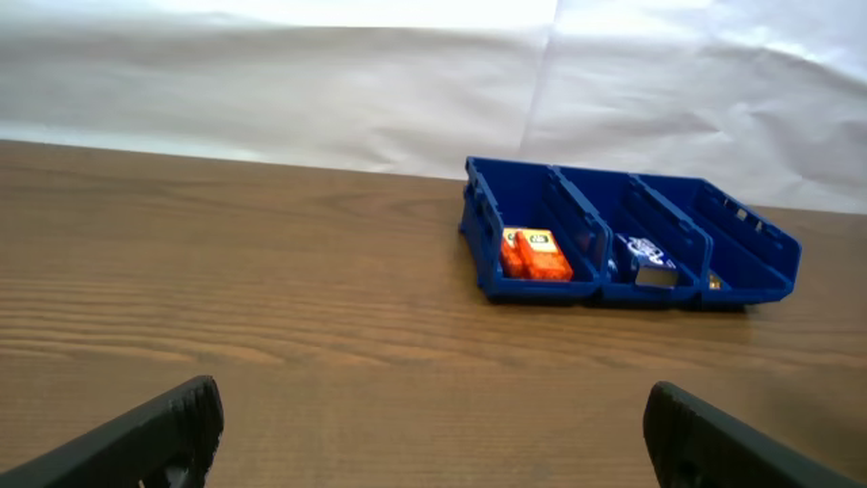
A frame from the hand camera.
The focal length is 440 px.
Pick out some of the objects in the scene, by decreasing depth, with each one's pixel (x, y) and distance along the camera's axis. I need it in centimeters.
1. blue plastic bin: [623, 202], 48.8 cm
2. blue plastic bin: [497, 194], 48.5 cm
3. dark blue box: [722, 252], 45.7 cm
4. blue plastic bin: [755, 262], 42.2 cm
5. orange box: [514, 267], 39.0 cm
6. orange box: [541, 256], 38.9 cm

